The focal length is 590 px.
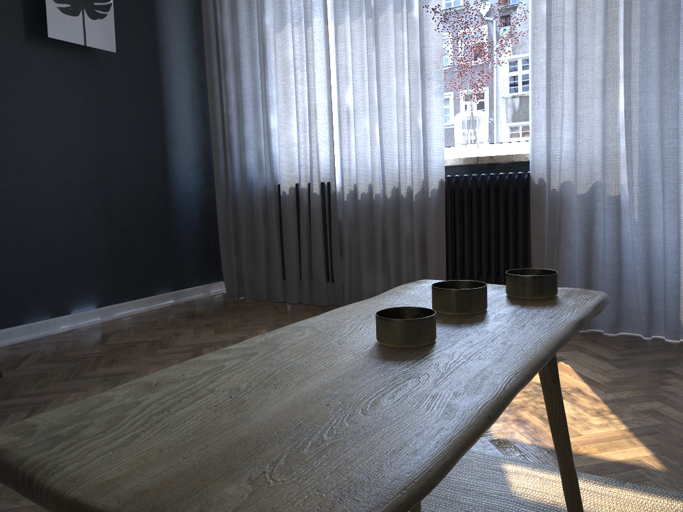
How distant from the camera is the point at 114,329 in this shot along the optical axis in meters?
3.19

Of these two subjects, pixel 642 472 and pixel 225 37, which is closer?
pixel 642 472

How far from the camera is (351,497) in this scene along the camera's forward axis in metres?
0.32

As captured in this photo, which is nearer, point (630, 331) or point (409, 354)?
point (409, 354)

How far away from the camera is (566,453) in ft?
2.77

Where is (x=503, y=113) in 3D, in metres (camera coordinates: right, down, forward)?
(0.88, -0.83, 3.22)

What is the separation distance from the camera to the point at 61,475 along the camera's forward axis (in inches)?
14.0

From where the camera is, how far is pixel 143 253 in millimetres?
3667

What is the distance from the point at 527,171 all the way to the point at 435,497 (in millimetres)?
2060

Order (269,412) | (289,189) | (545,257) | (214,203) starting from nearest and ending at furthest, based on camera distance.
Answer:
(269,412) < (545,257) < (289,189) < (214,203)

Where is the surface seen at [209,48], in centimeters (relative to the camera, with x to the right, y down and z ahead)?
(-84, -138, 377)

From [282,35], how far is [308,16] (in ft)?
0.73

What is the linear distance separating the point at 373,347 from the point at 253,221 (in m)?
3.29

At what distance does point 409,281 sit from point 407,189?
1.63 ft

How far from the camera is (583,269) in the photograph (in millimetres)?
2691

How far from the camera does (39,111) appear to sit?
3.08 meters

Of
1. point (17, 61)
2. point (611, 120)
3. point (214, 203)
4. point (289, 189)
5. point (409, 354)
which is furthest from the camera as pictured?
point (214, 203)

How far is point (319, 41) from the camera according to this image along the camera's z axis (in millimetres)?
3370

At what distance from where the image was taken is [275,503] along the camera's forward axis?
1.02ft

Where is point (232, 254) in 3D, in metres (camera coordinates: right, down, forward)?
(-0.72, -0.07, 3.89)

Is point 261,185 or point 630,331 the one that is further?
point 261,185

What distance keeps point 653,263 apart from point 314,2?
2.26 m

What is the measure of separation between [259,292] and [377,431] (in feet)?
11.3
